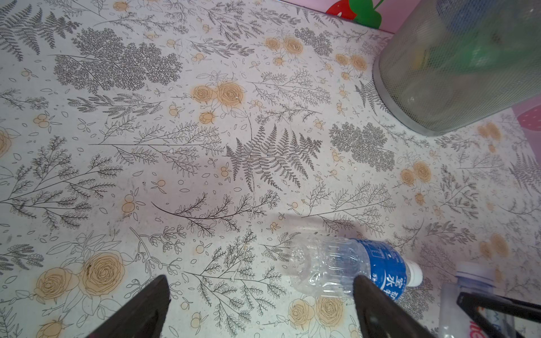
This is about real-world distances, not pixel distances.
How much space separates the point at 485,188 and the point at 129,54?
2.156ft

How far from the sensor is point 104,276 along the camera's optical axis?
0.637 ft

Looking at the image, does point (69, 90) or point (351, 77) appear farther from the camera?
point (351, 77)

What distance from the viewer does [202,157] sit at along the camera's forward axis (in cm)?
25.5

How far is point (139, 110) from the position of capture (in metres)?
0.254

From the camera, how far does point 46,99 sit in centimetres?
23.2

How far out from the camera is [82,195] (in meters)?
0.211

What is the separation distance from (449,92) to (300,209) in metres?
0.292

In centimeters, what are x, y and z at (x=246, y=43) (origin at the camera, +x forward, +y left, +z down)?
(33.5, 3.1, -21.8)

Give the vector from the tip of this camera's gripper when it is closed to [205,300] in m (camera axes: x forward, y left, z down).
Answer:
(0.113, 0.064, 0.078)

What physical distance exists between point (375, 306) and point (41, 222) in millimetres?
300

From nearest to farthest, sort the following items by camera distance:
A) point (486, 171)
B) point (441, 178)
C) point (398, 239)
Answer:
point (398, 239) → point (441, 178) → point (486, 171)

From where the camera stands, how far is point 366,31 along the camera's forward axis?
0.428m

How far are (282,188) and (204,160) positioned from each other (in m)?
0.113

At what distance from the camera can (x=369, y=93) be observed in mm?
368

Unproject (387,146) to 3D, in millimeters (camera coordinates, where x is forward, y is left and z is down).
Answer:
(338, -221, -48)

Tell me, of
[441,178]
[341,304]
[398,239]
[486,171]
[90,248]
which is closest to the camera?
[90,248]

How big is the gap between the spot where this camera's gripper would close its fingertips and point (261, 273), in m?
0.147

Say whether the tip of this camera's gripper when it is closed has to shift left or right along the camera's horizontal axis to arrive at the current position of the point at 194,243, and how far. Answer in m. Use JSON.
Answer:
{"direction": "left", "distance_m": 0.082}

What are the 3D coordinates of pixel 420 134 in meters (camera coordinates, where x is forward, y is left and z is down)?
(0.367, -0.304, -0.074)

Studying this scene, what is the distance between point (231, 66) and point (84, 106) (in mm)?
206

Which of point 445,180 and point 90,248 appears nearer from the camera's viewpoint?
point 90,248

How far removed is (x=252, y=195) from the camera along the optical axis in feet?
0.835

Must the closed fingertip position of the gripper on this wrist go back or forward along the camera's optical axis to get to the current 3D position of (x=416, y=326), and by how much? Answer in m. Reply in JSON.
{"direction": "back", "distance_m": 0.032}

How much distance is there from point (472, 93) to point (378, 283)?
0.303 metres

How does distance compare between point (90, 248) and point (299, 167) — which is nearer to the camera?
point (90, 248)

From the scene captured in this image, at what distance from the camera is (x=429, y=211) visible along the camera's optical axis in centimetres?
31.6
